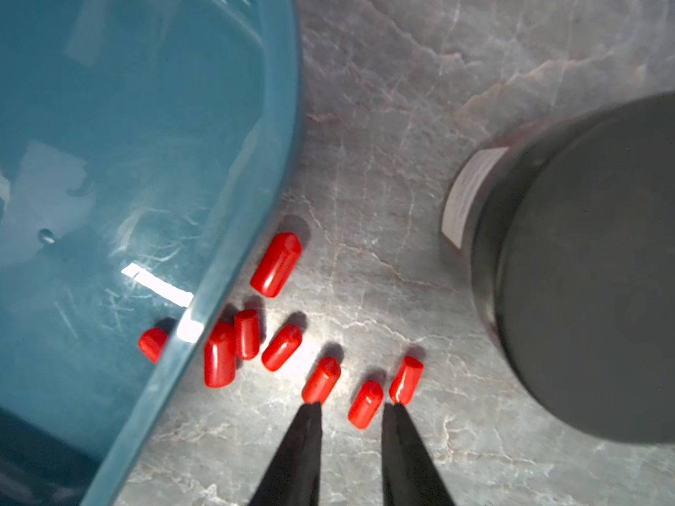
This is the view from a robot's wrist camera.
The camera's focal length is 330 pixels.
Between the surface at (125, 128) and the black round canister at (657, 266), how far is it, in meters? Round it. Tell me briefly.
roughly 0.16 m
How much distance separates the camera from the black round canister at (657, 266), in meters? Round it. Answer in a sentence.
I'd say 0.06 m.
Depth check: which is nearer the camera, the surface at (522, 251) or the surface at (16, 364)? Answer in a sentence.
The surface at (522, 251) is nearer the lens.
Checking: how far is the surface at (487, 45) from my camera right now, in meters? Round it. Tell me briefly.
Around 0.11 m.
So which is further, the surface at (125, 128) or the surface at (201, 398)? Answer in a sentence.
I'd go with the surface at (201, 398).
